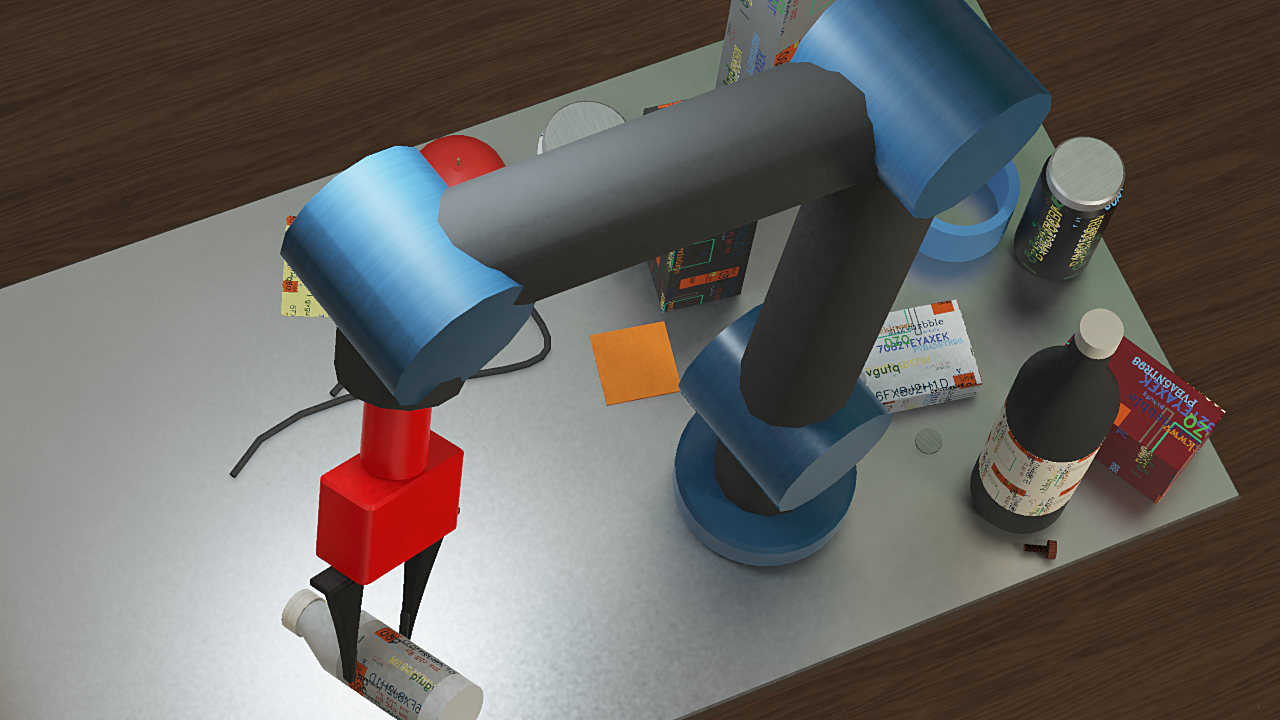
The distance from the camera to the bolt @ (1046, 549) is 7 feet.
The picture puts the tile @ (635, 363) at a depth of 7 feet.
The camera is separated from the bottle @ (385, 665) by 6 feet.
The jar @ (1069, 208) is at a depth of 7 feet.
Between point (890, 297) and point (1142, 63), the one more in the foreground is point (890, 297).
